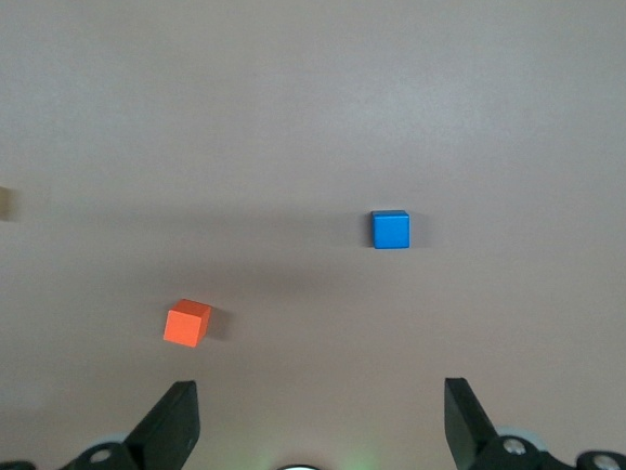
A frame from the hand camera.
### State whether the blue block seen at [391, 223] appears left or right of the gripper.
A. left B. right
B

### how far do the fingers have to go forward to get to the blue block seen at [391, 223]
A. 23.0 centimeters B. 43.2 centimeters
B

